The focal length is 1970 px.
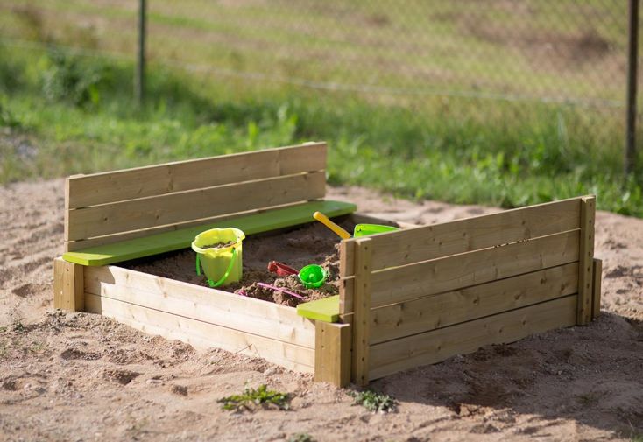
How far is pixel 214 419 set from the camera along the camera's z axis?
715 cm

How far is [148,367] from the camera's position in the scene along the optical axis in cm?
825

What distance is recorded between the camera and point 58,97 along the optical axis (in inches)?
767

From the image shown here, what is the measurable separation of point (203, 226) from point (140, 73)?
27.5 feet

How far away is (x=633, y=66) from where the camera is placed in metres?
14.0

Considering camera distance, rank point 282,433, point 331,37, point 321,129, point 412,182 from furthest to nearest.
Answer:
point 331,37 → point 321,129 → point 412,182 → point 282,433

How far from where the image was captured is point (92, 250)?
31.7 ft

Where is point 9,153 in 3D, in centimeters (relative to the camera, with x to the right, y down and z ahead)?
(-246, -53, 1553)

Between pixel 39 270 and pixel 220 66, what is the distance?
1134 cm

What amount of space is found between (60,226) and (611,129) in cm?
536

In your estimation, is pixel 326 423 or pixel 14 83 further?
pixel 14 83

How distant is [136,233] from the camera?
10.2 metres

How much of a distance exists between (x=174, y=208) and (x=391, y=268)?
2883mm

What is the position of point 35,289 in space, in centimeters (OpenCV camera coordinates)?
(-149, 35, 1026)

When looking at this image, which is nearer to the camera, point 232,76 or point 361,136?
point 361,136

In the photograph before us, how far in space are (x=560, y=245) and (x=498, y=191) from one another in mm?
4826

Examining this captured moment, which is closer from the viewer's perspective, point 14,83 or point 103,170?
point 103,170

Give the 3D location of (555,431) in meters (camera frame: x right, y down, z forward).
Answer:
(0.85, 0.76, 7.15)

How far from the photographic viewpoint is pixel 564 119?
16094 mm

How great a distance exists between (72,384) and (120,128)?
9499 mm

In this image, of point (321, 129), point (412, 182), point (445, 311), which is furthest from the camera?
point (321, 129)

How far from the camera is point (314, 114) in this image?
18.0 m

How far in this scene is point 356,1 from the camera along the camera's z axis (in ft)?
86.4
